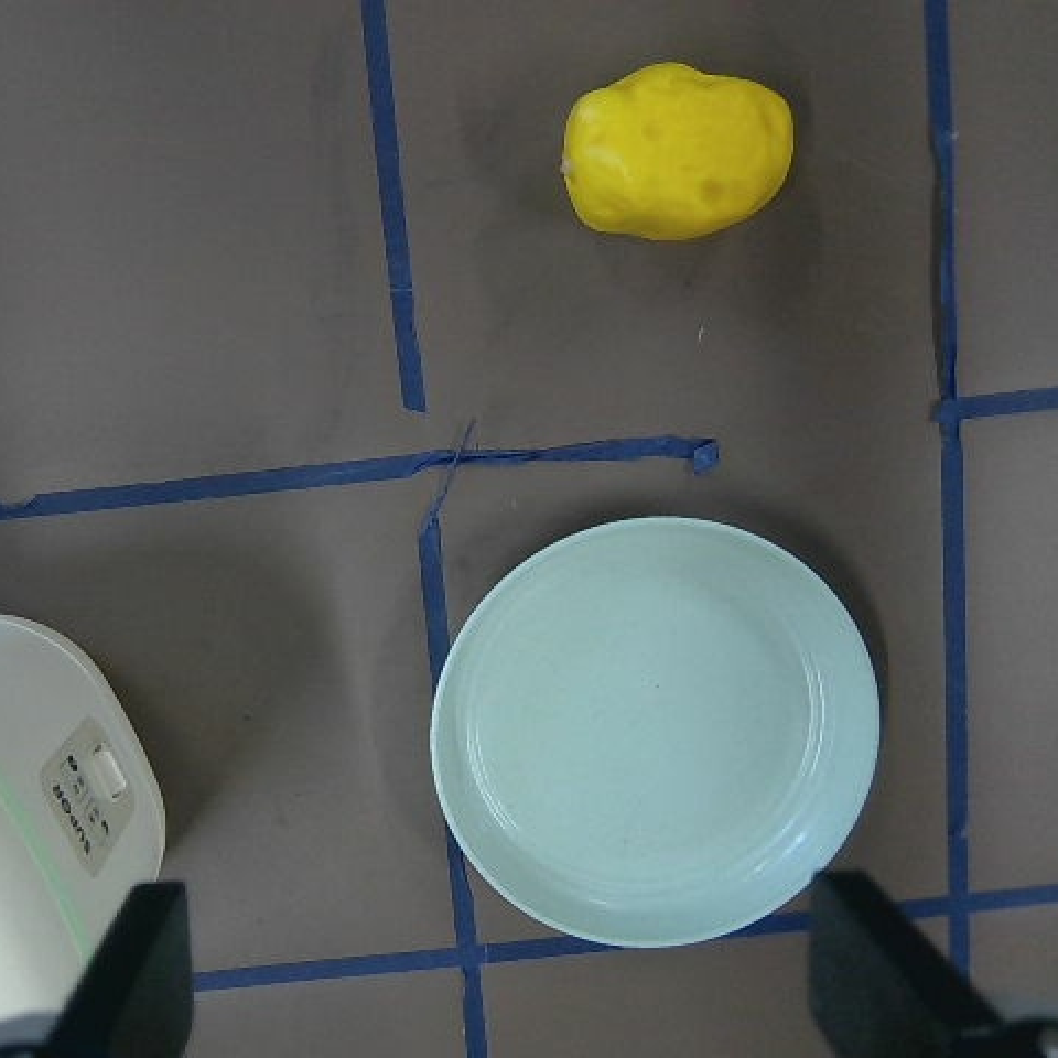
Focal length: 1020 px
Q1. What's the minimum gripper opening that fits around the potato (cm)? A rough figure will do.
A1. About 9 cm.

Q2. What is the depth value of the button (cm)? A rough figure will do.
A2. About 40 cm.

Q3. Estimate the distance from the camera to the potato. In cm, please. A rough figure will do.
A3. About 38 cm.

